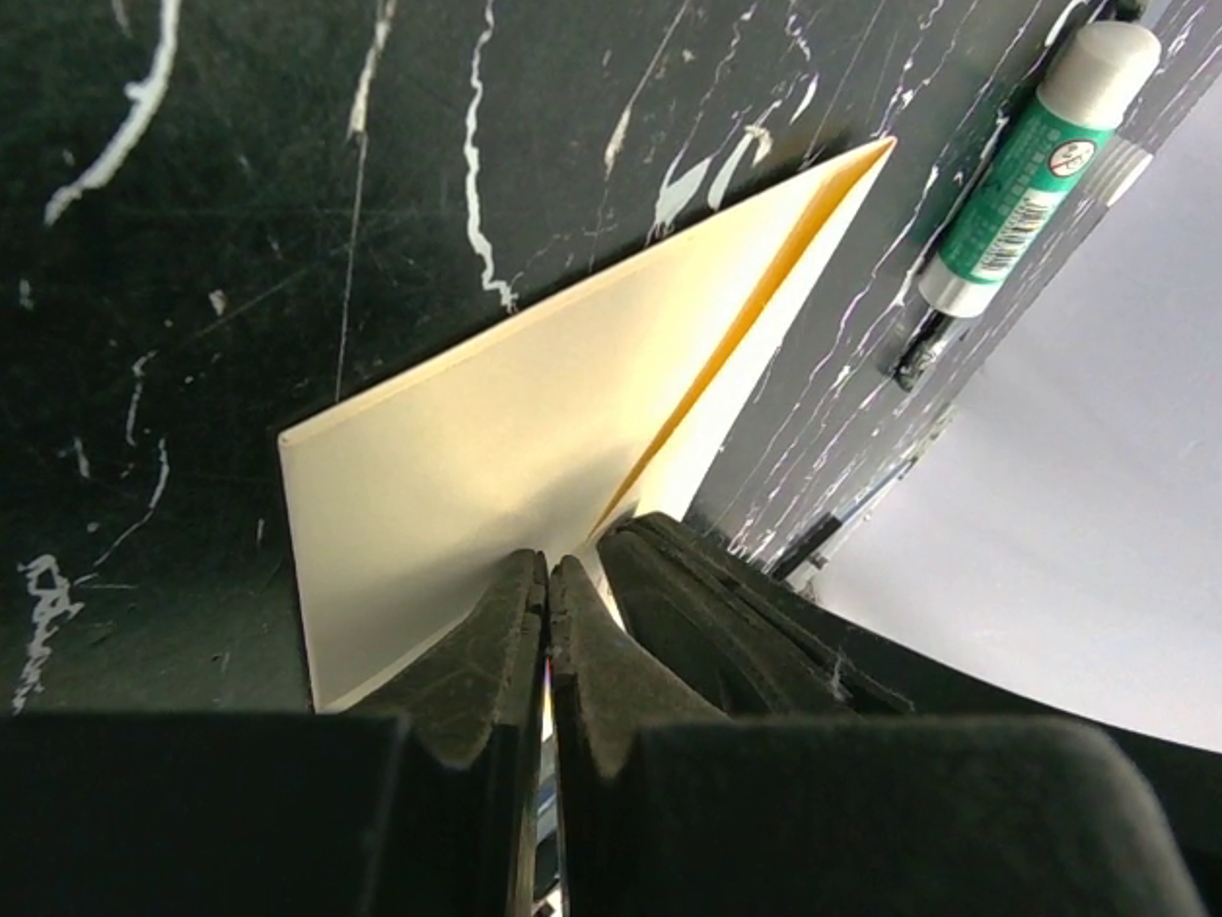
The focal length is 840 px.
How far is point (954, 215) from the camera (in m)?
0.22
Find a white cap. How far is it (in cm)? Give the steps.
Location: (1106, 65)
Edge pixels: (1064, 47), (1136, 94)
Size in pixels = sqrt((1136 - 1064)^2 + (94 - 47)^2) = 86 px
Physical size: about 1.9 cm
Depth = focal length * physical size / size in pixels = 840 * 1.9 / 86 = 18.6 cm
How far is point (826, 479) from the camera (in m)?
0.41
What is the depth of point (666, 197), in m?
0.10
